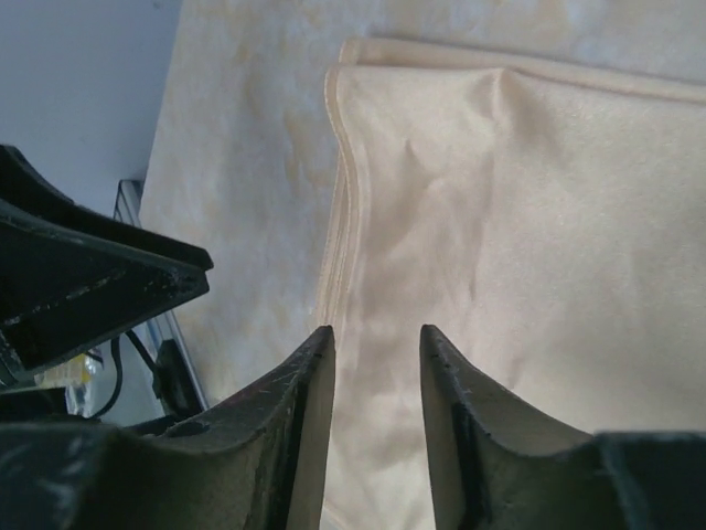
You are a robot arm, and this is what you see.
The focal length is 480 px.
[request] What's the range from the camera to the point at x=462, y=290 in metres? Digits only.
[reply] 0.194
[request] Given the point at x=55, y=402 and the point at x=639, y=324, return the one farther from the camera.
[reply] point at x=55, y=402
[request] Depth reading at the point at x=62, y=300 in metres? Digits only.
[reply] 0.216
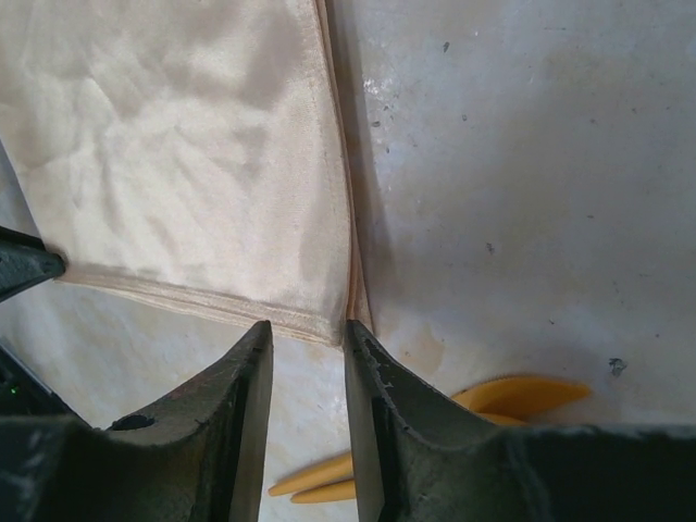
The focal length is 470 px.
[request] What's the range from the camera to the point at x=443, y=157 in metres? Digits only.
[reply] 0.132
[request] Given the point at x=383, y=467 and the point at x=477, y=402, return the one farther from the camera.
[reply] point at x=477, y=402
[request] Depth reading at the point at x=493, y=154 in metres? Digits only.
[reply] 0.124
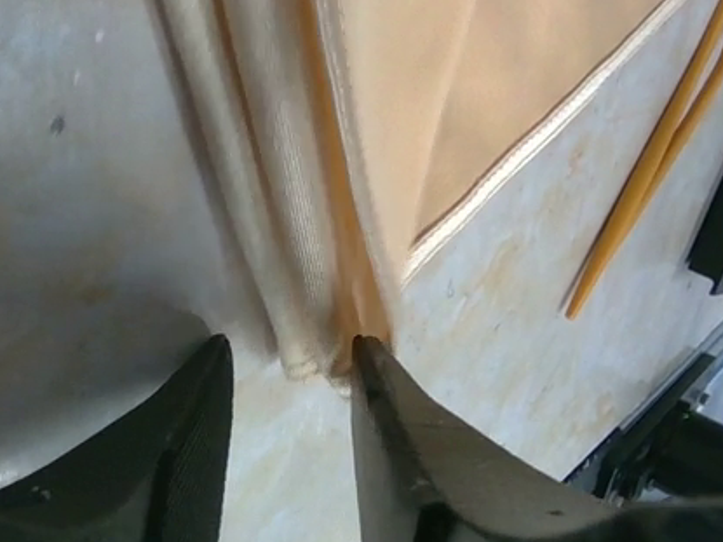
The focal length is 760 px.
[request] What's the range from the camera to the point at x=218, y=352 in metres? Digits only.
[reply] 0.133
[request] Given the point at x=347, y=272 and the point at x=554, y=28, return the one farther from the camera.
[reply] point at x=554, y=28
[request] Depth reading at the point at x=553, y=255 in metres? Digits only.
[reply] 0.277
